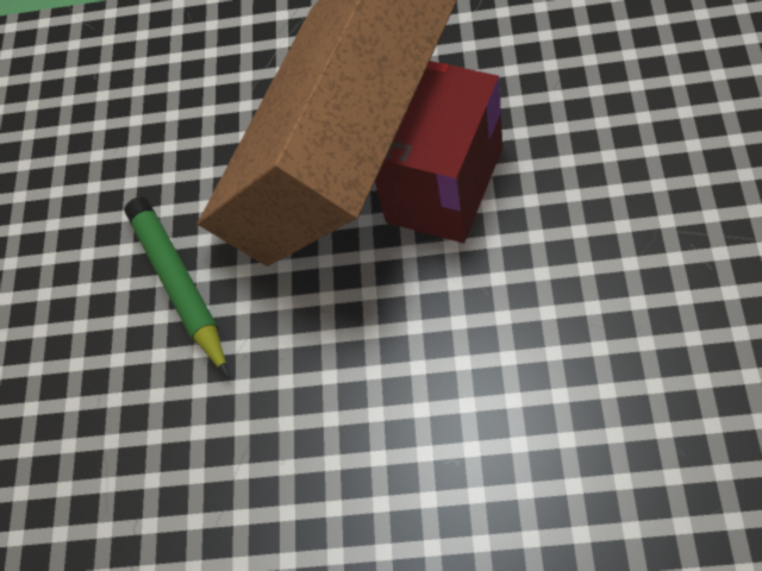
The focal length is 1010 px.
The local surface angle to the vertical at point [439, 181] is 1°.
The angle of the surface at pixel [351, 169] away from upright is 50°.
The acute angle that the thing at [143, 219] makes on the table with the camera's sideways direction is 60°.
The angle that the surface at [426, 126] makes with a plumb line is 90°.
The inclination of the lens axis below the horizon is 61°.
